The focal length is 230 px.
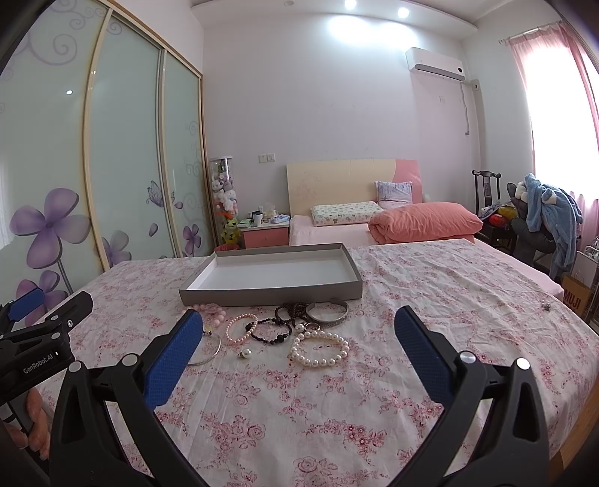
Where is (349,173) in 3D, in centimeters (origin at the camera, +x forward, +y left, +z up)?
(229.3, -52.3, 72.2)

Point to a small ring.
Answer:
(313,327)

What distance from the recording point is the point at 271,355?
26.3 centimetres

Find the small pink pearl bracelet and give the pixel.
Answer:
(240, 328)

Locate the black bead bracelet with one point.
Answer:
[271,332]

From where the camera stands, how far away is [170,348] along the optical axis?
73 millimetres

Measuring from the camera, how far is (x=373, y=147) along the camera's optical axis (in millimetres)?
2270

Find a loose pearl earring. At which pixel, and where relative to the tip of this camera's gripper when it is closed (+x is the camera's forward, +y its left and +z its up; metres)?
(245, 353), offset (0.130, 0.068, -0.101)

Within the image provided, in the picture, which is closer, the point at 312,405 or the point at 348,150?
the point at 312,405

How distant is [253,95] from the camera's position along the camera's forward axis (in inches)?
82.37

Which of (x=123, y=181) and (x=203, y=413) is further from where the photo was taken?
(x=123, y=181)

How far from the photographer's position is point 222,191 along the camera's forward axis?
2.203 metres

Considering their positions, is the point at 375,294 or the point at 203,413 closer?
the point at 203,413

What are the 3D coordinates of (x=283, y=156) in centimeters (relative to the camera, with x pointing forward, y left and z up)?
(230.4, 15.9, 90.3)

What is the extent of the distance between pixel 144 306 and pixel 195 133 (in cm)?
222.3

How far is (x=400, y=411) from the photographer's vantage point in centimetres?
16.2

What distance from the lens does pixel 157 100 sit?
1.291 meters

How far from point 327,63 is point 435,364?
279.7 centimetres

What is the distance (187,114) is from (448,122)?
2.978m

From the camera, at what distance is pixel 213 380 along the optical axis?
22.1 centimetres

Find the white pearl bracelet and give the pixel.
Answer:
(320,350)

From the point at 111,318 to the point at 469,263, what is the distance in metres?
0.782

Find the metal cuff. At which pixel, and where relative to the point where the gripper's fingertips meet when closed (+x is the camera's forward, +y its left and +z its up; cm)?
(328,313), offset (21.3, -4.3, -7.1)
